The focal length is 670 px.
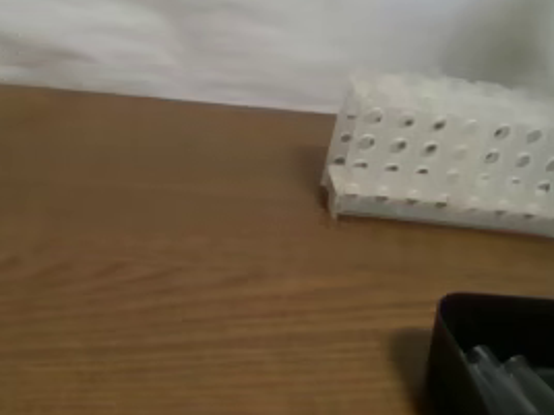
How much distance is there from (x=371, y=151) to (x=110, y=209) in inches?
7.22

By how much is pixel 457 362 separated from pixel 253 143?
0.299m

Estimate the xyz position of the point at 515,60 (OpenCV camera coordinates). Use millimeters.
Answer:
(219, -138, 667)

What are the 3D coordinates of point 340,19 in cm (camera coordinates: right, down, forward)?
(5.4, -16.9, 61.6)

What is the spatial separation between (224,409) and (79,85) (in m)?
0.392

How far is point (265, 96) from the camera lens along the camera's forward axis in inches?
25.32

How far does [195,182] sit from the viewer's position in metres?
0.499

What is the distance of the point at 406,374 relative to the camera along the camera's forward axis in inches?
14.47

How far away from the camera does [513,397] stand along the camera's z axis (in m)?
0.356

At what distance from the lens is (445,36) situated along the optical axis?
2.106ft

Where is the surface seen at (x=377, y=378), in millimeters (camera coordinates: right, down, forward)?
(50, 89, 361)

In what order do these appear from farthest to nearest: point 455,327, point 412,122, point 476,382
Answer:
point 412,122 > point 455,327 > point 476,382

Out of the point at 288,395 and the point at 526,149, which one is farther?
the point at 526,149

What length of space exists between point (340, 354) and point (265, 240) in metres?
0.107

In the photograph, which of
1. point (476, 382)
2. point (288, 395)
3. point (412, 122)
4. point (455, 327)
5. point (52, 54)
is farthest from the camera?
point (52, 54)

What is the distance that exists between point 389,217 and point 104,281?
0.225 m

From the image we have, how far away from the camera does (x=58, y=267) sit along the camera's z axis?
0.382 m

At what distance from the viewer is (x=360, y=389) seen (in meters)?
0.352

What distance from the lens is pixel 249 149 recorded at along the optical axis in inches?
22.21

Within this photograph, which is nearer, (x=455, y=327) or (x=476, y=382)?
(x=476, y=382)

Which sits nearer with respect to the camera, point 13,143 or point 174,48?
point 13,143

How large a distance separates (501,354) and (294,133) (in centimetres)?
29.2

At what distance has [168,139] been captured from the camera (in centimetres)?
55.2
